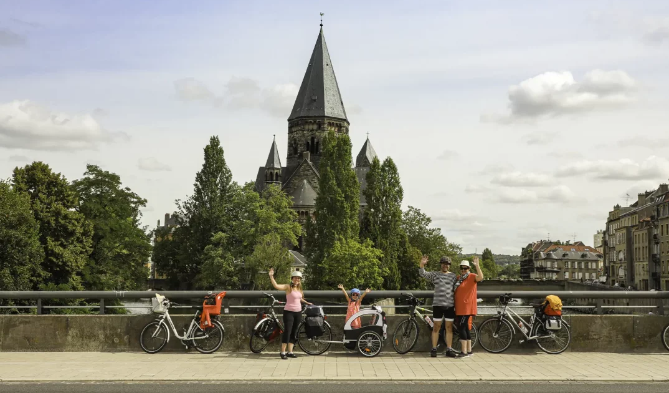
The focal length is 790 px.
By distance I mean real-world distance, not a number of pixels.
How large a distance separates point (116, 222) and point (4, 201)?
17.4m

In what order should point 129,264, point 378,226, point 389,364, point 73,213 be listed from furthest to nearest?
point 378,226 > point 129,264 > point 73,213 > point 389,364

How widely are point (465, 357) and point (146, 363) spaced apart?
18.3ft

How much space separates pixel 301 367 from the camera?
1301cm

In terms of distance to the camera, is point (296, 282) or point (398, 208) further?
point (398, 208)

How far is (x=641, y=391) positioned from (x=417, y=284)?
66.7 m

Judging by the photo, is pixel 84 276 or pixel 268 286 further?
pixel 268 286

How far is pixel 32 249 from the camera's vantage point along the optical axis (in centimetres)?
4561

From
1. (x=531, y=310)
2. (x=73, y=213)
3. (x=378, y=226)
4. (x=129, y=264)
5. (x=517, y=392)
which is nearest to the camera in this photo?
(x=517, y=392)

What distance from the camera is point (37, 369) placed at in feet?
42.1

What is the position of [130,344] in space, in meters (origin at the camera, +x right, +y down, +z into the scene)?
(-3.92, 2.83, 15.10)

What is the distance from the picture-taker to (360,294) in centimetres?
1447

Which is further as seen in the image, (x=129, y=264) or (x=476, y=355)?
(x=129, y=264)

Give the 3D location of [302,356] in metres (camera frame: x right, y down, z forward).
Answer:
(-0.58, 2.89, 14.23)

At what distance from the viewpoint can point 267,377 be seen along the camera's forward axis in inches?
472

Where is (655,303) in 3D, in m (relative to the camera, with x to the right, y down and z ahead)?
(6.61, 2.20, 16.20)

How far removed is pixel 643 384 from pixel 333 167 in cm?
6549

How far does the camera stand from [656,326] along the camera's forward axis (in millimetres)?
15070

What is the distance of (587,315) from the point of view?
15435 mm

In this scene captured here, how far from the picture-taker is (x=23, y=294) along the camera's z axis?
49.9 feet

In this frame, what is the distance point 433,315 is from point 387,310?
46.0 feet

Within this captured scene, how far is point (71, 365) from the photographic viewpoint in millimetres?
13222

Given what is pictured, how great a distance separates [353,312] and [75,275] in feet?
142
